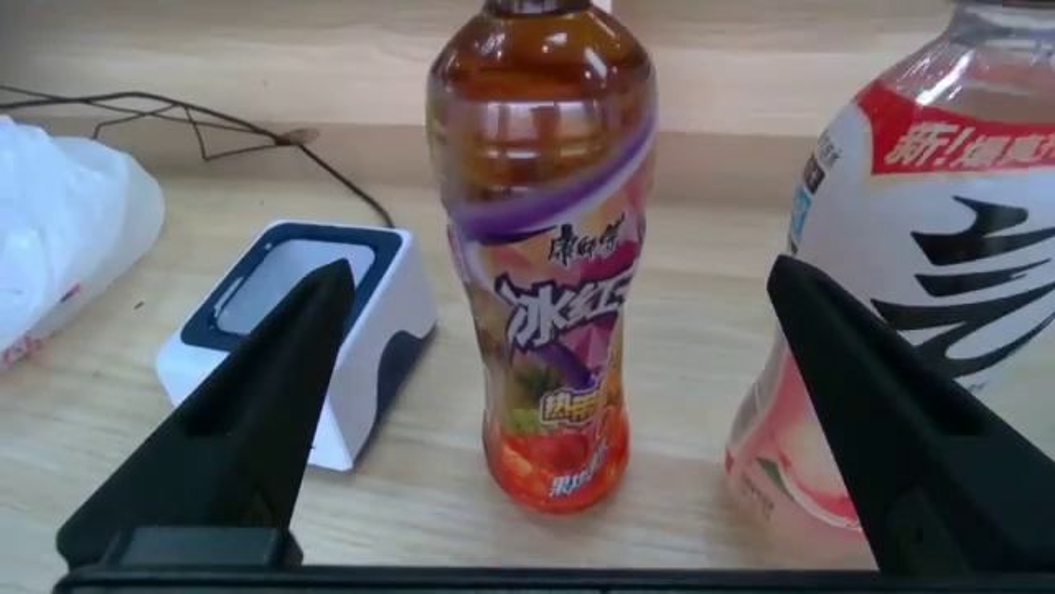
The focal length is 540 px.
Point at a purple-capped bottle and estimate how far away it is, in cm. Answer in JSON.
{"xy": [536, 248], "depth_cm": 14.0}
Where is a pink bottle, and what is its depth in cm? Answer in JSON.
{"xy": [923, 330], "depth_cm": 12.6}
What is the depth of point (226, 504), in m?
0.068
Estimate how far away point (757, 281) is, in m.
0.345
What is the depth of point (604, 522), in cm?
23.6
